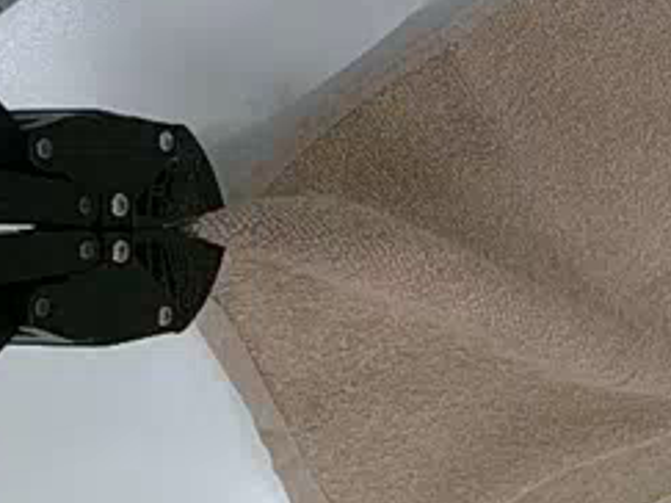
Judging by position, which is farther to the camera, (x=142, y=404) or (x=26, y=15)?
(x=142, y=404)

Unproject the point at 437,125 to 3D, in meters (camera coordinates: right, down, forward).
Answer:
(0.041, -0.050, 0.235)

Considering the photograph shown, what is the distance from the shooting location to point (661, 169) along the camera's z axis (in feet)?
0.804

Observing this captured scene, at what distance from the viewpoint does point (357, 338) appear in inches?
10.35

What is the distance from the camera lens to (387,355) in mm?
267

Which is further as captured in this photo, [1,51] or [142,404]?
[142,404]

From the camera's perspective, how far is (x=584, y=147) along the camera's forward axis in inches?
9.51

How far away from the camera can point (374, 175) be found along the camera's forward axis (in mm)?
239

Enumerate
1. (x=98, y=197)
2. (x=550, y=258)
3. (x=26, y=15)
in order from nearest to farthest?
(x=98, y=197) → (x=26, y=15) → (x=550, y=258)

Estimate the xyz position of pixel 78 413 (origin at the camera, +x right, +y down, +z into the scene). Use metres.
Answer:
(-0.102, 0.065, 0.262)

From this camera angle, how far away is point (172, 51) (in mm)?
222

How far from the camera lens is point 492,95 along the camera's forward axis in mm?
232

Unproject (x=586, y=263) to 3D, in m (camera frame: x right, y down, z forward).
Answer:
(0.113, 0.006, 0.256)

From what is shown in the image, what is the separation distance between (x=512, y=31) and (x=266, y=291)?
14.3 centimetres

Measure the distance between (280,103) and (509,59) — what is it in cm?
9.2

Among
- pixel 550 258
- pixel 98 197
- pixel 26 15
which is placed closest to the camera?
pixel 98 197

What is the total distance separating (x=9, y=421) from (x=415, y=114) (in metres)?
0.202

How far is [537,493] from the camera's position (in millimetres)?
299

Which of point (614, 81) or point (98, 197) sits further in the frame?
point (614, 81)

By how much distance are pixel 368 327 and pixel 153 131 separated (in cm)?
13.0

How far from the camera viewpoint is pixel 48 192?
14.0cm

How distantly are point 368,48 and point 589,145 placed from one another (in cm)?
10.2

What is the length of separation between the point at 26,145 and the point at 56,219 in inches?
0.67
